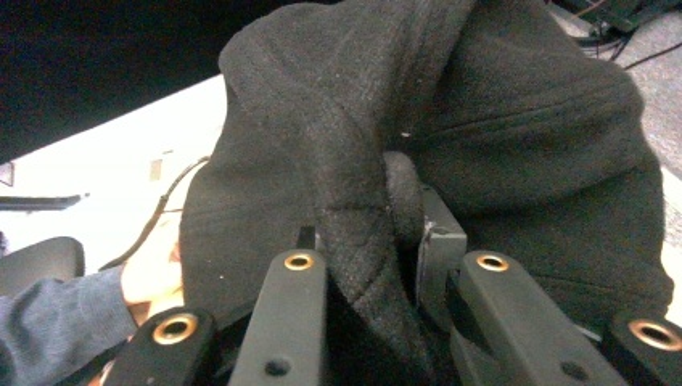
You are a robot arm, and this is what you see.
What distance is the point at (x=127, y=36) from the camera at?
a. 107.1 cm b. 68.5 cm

a

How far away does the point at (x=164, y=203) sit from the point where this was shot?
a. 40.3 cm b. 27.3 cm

a

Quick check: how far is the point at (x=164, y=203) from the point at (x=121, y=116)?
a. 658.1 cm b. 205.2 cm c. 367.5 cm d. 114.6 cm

d

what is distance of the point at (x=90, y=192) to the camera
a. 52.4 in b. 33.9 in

a

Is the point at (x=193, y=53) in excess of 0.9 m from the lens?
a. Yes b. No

a

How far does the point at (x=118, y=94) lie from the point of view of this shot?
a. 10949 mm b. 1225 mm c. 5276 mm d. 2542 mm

b

